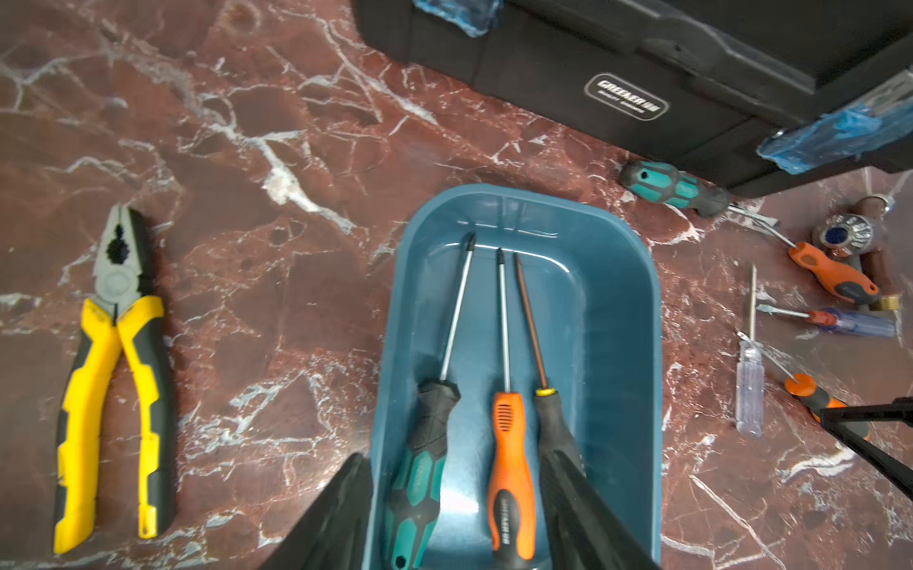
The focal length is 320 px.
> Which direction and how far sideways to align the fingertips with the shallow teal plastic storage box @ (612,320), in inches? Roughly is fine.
The left-right offset of the shallow teal plastic storage box @ (612,320) with respect to the end effector is 4 inches right.
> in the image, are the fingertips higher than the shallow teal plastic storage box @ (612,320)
No.
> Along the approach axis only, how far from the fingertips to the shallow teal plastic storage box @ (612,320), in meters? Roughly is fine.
Measured along the approach axis, the fingertips are short of the shallow teal plastic storage box @ (612,320) by 0.13 meters.
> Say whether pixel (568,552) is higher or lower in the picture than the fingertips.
Pixel (568,552) is lower in the picture.
